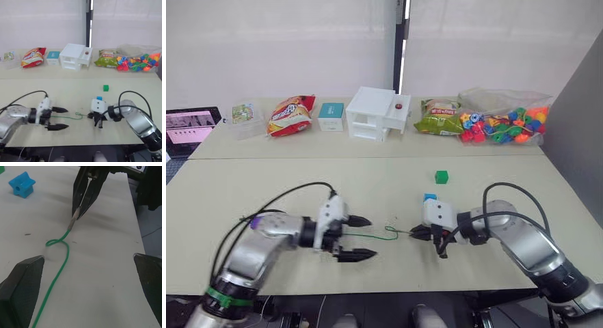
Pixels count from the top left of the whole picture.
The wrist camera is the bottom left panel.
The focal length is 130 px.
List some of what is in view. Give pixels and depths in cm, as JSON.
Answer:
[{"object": "blue block", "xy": [21, 187], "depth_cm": 20.1}]

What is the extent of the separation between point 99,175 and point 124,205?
11.7 cm

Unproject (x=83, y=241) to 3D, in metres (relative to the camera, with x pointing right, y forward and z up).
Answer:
(0.003, 0.177, 0.007)

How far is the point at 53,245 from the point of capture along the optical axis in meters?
0.165

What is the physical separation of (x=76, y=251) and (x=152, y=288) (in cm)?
10.1

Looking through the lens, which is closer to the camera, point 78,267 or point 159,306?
point 159,306

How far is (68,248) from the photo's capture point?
16.5 cm

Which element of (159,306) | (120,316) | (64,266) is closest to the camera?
(159,306)

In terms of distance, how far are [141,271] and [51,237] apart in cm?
11.7

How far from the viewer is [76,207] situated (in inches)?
6.81

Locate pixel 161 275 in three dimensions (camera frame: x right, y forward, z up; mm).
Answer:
(42, 70, -15)

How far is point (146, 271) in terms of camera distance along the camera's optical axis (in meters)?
0.085

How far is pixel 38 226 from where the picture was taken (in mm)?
180

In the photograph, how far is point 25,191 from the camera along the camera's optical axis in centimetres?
21.1

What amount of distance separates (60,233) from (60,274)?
0.203 ft

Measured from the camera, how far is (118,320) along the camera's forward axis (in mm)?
107

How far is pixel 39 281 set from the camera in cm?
9.0

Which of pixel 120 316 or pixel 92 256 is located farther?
pixel 92 256
